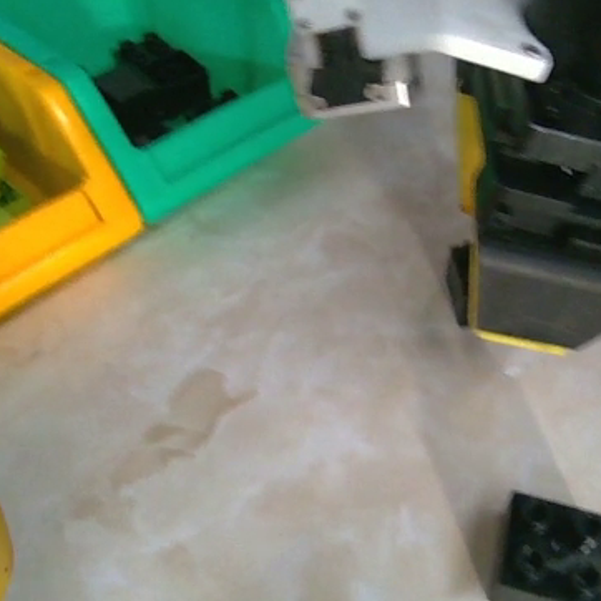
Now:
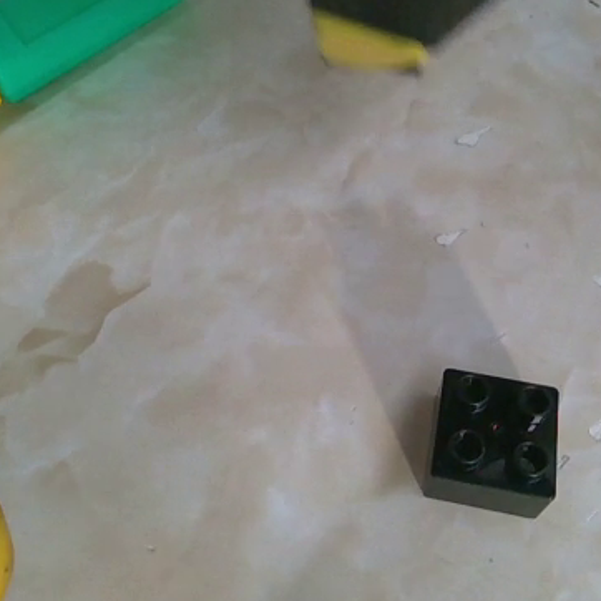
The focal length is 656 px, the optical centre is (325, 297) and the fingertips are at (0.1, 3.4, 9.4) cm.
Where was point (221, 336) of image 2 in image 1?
[317, 443]
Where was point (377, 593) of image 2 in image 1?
out of view
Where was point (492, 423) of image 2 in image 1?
[551, 541]
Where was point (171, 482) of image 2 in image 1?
[272, 570]
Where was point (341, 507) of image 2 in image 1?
out of view
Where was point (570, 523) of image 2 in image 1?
out of view
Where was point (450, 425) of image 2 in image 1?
[516, 540]
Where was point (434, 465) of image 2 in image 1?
[500, 574]
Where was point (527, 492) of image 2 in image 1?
out of view
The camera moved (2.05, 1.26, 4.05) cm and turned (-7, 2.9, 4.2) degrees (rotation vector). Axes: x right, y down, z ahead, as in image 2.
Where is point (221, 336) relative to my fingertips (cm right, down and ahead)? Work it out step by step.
In image 1: (317, 443)
Lens distortion: small
With the camera's turn undone = (317, 443) rotated by (7, -2.9, -4.2) degrees = (292, 362)
Shift in x = 292 - 221 = 71 px
Pixels from centre = 292 - 325 = -33 px
Depth = (focal length * move right - pixels from centre * move ahead) / shift = (656 * 2.05 - (-33) * 4.05) / 71 = (1344.8 - (-133.65)) / 71 = 1478.45 / 71 = 20.8 cm
Right of the camera = (x - centre x) * depth / focal length = (221 - 325) * 20.8 / 656 = -3.3 cm
Down from the camera = (y - centre y) * depth / focal length = (336 - 297) * 20.8 / 656 = 1.2 cm
From the fingertips = (right, down, depth) - fingertips = (-3.3, 1.2, 20.8) - (0.1, 3.4, 9.4) = (-3.4, -2.2, 11.4) cm
Between the fingers? no
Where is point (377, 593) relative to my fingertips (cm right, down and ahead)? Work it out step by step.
In image 1: out of view, so can't triangulate
Estimated depth ~ 16.8 cm
Right of the camera = (x - centre x) * depth / focal length = (377 - 325) * 16.8 / 656 = 1.3 cm
Down from the camera = (y - centre y) * depth / focal length = (593 - 297) * 16.8 / 656 = 7.6 cm
From the fingertips = (right, down, depth) - fingertips = (1.3, 7.6, 16.8) - (0.1, 3.4, 9.4) = (1.2, 4.2, 7.4) cm
Between the fingers? no
